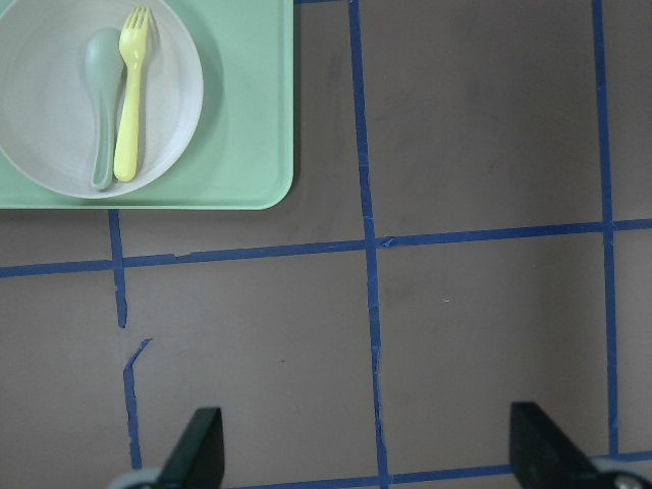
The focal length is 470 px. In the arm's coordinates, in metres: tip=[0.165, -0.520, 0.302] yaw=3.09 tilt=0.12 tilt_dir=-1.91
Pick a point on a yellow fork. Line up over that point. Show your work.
Yellow fork: pixel (134, 31)
Spot straight below the gripper: (332, 307)
Offset right in the image ≈ -0.176 m
Offset up in the image ≈ 0.259 m
Image right, in the arm's axes = (cos(yaw), sin(yaw)) = (cos(3.09), sin(3.09)) = (-0.999, 0.052)
Image up, in the arm's axes = (-sin(yaw), cos(yaw)) = (-0.052, -0.999)
Move = offset right × image right + offset up × image up = -0.176 × (-0.999, 0.052) + 0.259 × (-0.052, -0.999) = (0.162, -0.268) m
Goal = tip + move = (0.165, -0.520) + (0.162, -0.268) = (0.327, -0.788) m
Length of the move = √(0.162² + (-0.268)²) = 0.313 m
Already lined up (within 0.02 m)? 0.313 ≥ 0.02, so no
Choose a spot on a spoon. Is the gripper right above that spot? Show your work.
Spoon: pixel (105, 65)
Spot straight below the gripper: (332, 307)
Offset right in the image ≈ -0.208 m
Offset up in the image ≈ 0.234 m
Image right, in the arm's axes = (cos(yaw), sin(yaw)) = (cos(3.09), sin(3.09)) = (-0.999, 0.052)
Image up, in the arm's axes = (-sin(yaw), cos(yaw)) = (-0.052, -0.999)
Move = offset right × image right + offset up × image up = -0.208 × (-0.999, 0.052) + 0.234 × (-0.052, -0.999) = (0.196, -0.245) m
Goal = tip + move = (0.165, -0.520) + (0.196, -0.245) = (0.361, -0.765) m
Length of the move = √(0.196² + (-0.245)²) = 0.314 m
Lined up (within 0.02 m)? 0.314 ≥ 0.02, so no
